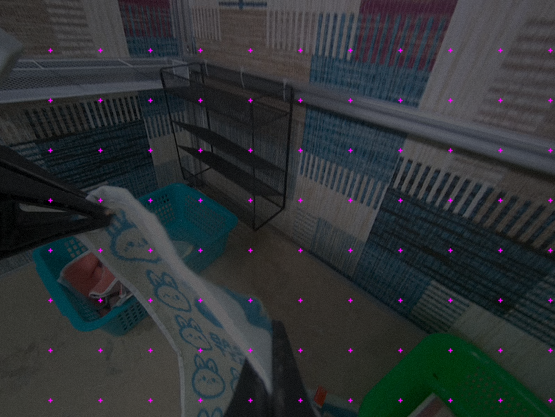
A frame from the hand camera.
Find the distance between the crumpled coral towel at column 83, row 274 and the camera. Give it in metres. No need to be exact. 0.49
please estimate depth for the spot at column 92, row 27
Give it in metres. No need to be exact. 0.51
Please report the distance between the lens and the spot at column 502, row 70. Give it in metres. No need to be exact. 0.31
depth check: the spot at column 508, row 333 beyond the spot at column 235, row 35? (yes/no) no
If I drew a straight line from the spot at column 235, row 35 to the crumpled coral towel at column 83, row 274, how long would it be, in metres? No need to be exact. 0.62
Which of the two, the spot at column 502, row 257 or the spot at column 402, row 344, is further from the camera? spot at column 402, row 344
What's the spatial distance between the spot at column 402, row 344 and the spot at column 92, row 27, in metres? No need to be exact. 0.93
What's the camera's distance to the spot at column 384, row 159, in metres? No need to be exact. 0.46
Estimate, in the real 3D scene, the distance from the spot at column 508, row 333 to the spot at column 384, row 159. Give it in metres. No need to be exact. 0.36
